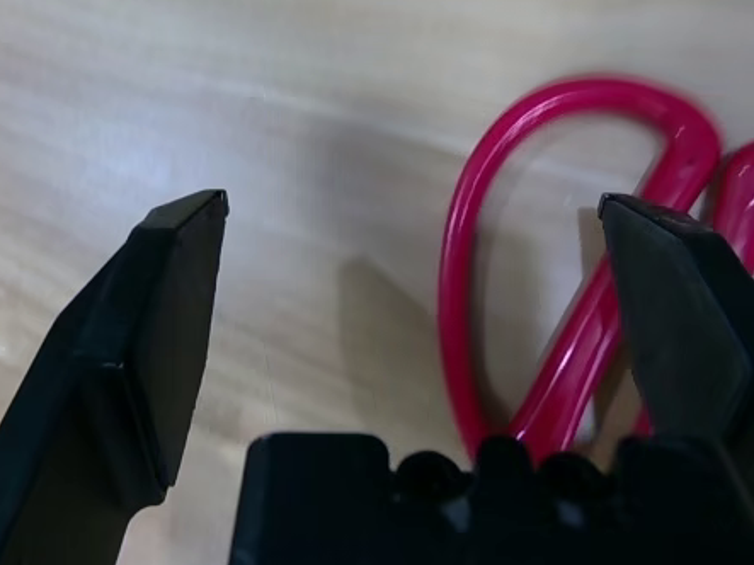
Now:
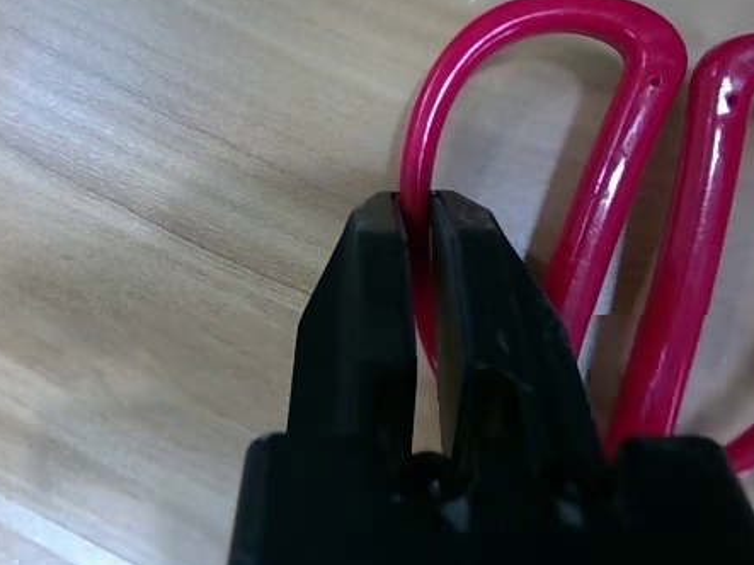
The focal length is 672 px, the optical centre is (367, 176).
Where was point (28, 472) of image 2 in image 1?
out of view
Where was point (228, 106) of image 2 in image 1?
[337, 338]
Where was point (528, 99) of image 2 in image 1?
hidden
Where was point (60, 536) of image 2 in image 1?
out of view
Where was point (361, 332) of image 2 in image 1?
on the gripper
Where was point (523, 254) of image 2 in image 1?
hidden
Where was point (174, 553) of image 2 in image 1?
out of view
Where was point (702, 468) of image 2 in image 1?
on the gripper
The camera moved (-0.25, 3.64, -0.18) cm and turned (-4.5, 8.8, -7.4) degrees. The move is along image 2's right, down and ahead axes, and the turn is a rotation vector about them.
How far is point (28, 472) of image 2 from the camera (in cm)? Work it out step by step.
Same point in image 1: out of view, so can't triangulate
Depth ≈ 13.2 cm
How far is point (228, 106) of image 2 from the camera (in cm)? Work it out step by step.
Same point in image 1: (337, 338)
Lens distortion: small
With the camera's turn undone = (337, 338) rotated by (4.5, -8.8, 7.4) degrees = (216, 274)
Parallax in y = 274 - 106 = 168 px
Pixels from centre = 274 - 176 = 98 px
Depth = (focal length * move down - pixels from centre * move ahead) / parallax = (672 * 3.64 - 98 * (-0.18)) / 168 = (2446.08 - (-17.64)) / 168 = 2463.72 / 168 = 14.7 cm
